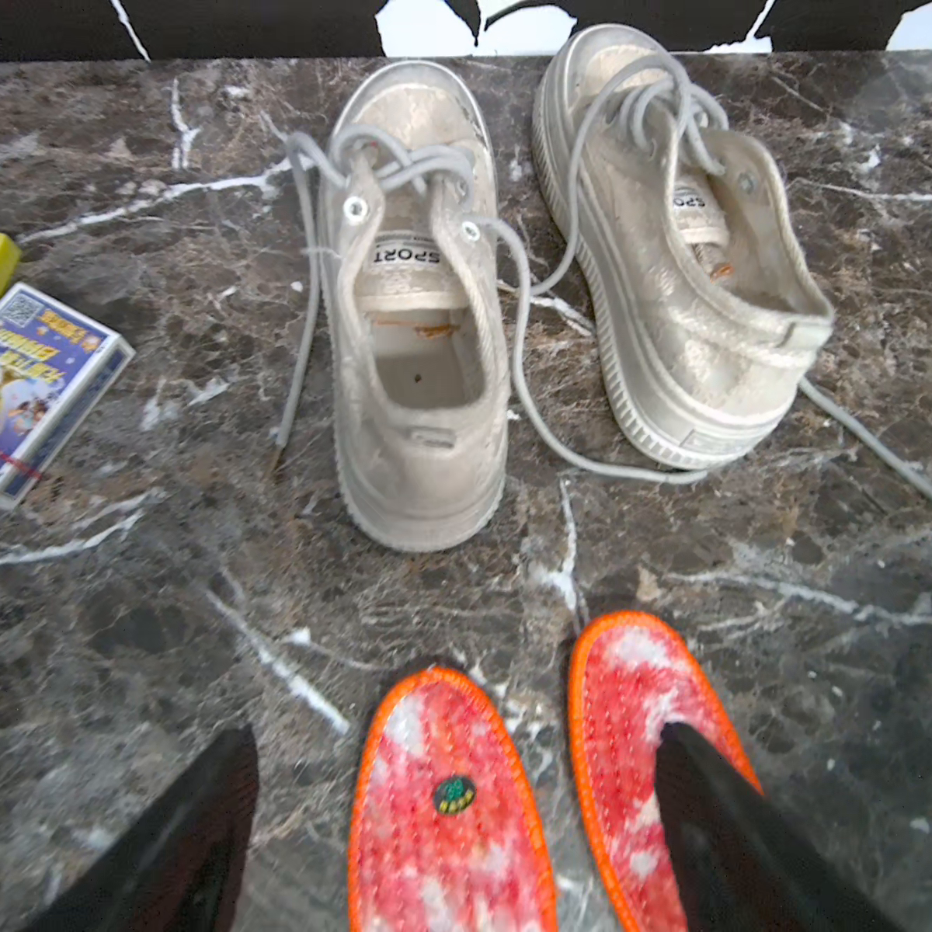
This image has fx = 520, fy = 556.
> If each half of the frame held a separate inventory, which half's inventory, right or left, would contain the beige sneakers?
right
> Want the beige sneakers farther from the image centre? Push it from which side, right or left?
left
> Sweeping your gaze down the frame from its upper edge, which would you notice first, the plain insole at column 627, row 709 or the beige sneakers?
the beige sneakers
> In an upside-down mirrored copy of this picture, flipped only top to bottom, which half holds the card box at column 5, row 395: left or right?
left
